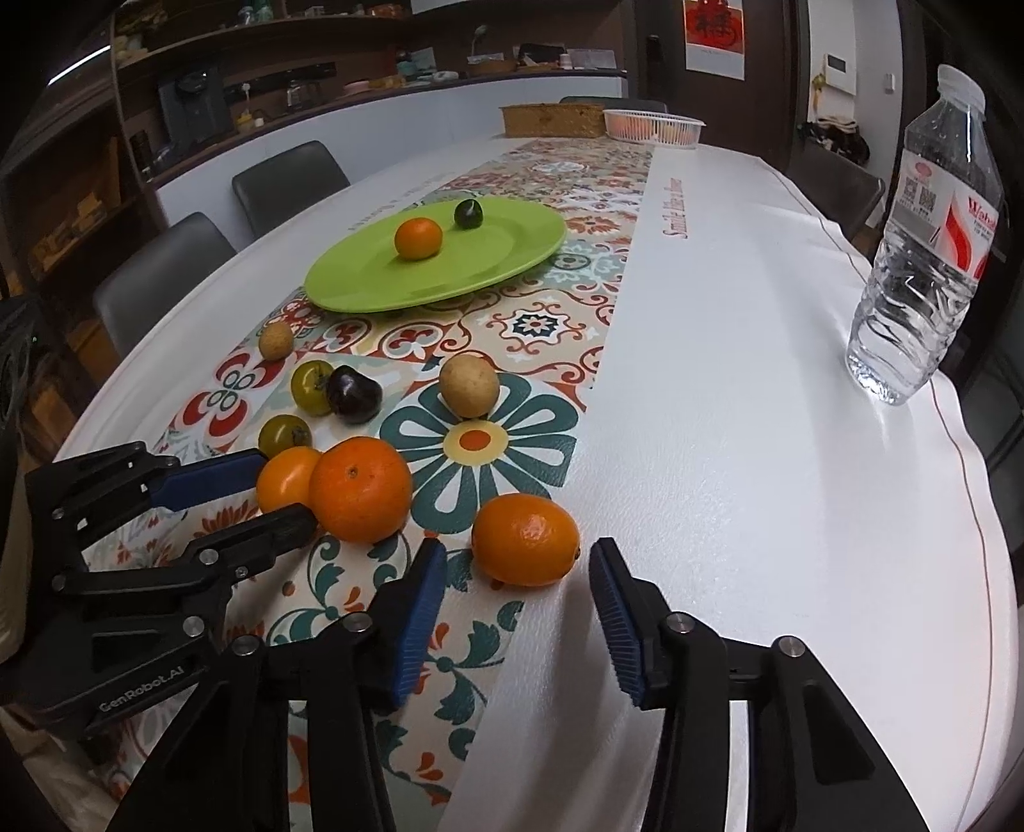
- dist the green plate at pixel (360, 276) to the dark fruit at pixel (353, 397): 6.8 inches.
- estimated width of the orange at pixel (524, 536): 1.4 inches.
